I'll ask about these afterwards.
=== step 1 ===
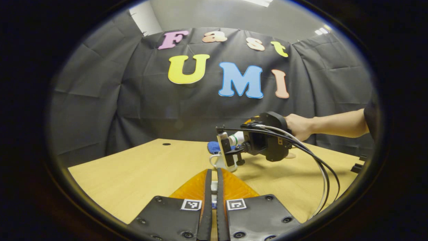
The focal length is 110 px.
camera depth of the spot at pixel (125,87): 0.710 metres.
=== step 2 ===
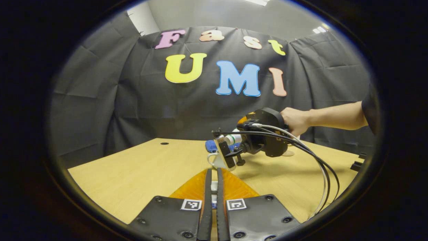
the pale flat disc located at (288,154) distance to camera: 0.453 metres.
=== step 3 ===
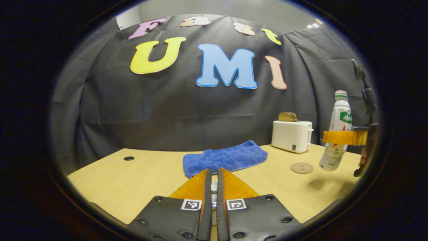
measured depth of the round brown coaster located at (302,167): 0.275 metres.
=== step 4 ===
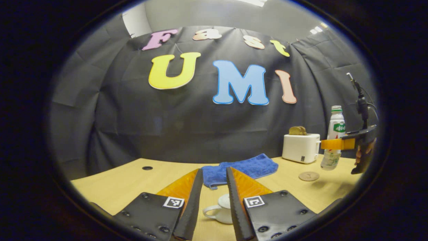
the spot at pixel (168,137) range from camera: 0.598 metres.
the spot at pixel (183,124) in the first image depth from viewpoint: 0.829 metres.
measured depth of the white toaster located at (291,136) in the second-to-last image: 0.460 metres.
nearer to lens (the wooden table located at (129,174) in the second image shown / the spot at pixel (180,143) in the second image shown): The wooden table located at (129,174) in the second image shown.
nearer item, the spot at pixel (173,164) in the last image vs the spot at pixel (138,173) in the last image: The spot at pixel (138,173) in the last image.
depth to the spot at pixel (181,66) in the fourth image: 0.620 metres.
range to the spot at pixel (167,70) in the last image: 0.604 metres.
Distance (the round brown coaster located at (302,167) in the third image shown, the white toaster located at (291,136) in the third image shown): 0.224 metres.
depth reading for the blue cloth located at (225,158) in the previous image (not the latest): 0.409 metres.
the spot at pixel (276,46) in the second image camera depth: 0.792 metres.
